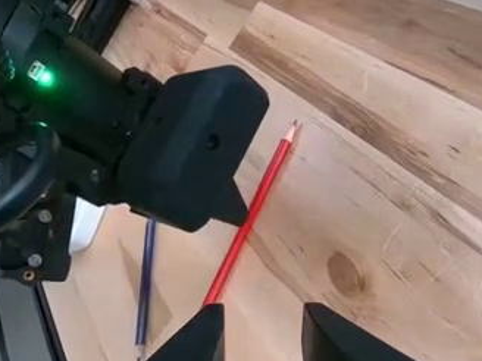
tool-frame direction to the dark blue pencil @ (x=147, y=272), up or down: Down.
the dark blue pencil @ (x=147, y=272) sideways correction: 7.4cm left.
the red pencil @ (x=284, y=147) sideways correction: 3.0cm right.
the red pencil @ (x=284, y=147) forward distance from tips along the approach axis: 23.2cm.
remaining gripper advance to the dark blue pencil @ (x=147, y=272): 26.8cm.
